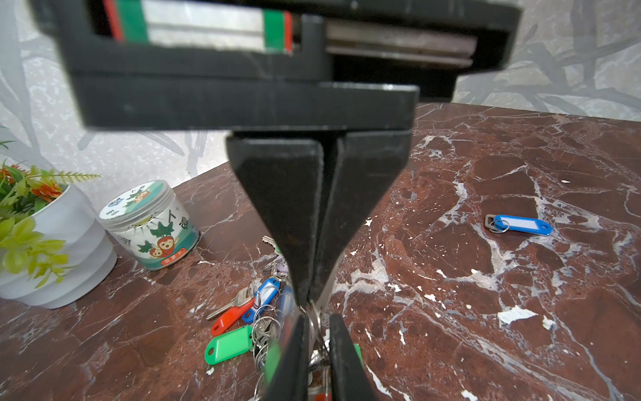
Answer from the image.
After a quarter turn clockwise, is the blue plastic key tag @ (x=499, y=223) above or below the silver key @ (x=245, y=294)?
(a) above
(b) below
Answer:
b
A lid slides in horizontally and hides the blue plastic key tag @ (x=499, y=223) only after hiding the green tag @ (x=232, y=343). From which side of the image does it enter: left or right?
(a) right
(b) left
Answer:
b
